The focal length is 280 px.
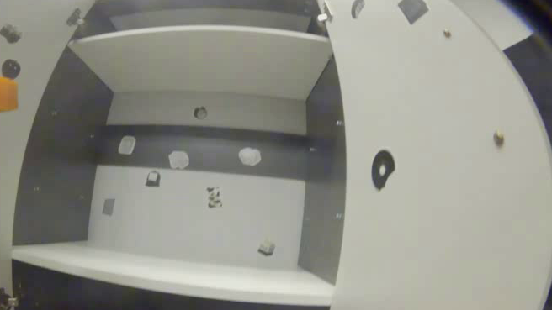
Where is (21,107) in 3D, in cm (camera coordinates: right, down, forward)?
(-35.7, -11.7, 26.7)

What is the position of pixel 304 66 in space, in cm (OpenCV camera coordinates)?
(6.5, -20.2, 51.9)

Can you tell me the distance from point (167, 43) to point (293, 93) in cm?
30.7

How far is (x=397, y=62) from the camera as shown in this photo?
9.01 inches

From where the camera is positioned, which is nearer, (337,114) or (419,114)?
(419,114)

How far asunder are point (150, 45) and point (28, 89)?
0.239m

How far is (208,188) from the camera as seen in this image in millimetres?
580

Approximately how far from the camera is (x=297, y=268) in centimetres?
53.0

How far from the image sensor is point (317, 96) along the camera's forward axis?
56.5cm

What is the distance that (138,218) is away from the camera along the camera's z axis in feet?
1.748

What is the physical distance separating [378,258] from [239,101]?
542 millimetres

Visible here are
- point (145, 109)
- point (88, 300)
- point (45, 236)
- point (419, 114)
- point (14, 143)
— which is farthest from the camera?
point (145, 109)

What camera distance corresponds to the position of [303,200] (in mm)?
599

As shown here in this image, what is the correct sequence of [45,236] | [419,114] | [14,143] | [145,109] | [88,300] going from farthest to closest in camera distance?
[145,109] > [88,300] > [45,236] > [14,143] > [419,114]

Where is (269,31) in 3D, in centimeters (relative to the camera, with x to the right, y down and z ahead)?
(0.6, -24.7, 42.9)

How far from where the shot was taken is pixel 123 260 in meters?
0.369

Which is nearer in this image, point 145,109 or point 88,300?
point 88,300

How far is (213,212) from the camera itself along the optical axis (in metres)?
0.563

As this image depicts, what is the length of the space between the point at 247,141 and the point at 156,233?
318 millimetres

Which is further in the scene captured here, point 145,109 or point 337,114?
point 145,109

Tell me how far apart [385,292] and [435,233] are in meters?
0.080

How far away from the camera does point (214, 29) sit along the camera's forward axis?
41.9 cm

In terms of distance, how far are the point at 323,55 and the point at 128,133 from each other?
0.486m
